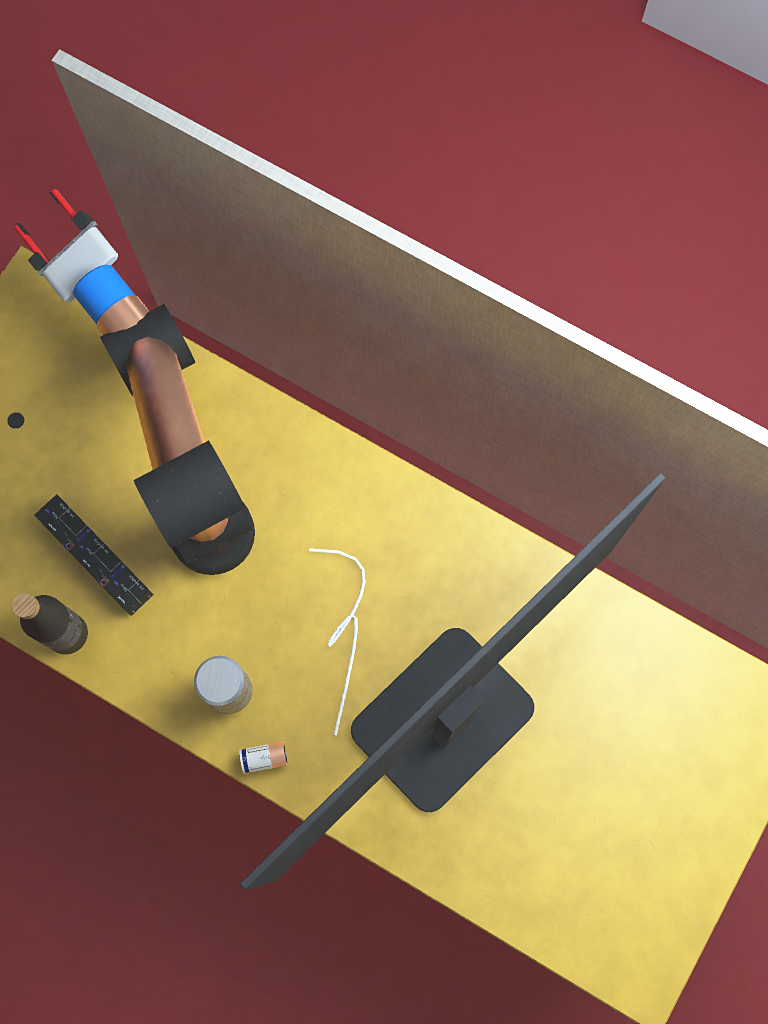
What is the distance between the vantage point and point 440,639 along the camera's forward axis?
1.921 metres

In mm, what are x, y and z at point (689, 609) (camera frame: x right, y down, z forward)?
(585, 187, 2620)

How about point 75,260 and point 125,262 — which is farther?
point 125,262

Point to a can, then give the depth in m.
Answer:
(223, 684), 1.796 m

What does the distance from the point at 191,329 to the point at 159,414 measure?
3.573 ft

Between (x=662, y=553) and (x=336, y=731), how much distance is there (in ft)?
2.625

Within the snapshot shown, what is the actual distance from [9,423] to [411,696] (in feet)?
2.334

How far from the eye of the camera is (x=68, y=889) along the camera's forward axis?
2.503m

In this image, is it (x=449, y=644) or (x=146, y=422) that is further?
(x=449, y=644)

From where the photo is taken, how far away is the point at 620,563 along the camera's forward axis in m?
2.623

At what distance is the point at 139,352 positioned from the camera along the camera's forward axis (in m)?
1.840

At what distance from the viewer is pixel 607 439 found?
205.8 centimetres

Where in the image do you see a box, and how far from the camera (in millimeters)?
(94, 555), 1925 millimeters

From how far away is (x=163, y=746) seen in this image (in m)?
2.564

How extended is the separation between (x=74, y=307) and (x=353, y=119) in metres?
1.047

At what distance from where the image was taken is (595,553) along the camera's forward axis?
60.89 inches

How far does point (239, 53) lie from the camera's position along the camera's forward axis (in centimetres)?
291.1

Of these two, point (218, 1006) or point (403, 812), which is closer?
point (403, 812)

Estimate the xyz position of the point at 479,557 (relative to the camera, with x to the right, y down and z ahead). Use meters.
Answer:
(0.137, 0.065, 1.959)
